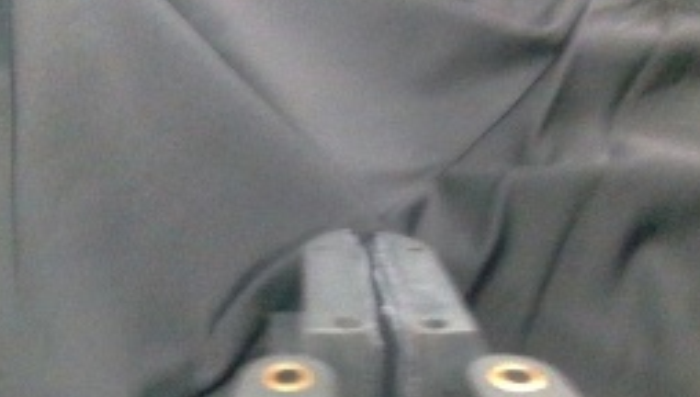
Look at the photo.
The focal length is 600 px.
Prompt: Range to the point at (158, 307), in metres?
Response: About 0.112 m.

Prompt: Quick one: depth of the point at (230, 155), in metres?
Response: About 0.138 m.

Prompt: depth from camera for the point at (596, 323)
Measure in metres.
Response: About 0.106 m.

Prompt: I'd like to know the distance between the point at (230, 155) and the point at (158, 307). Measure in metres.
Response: About 0.041 m.

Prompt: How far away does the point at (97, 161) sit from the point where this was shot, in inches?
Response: About 5.3 in.

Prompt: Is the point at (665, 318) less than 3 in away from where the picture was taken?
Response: No.

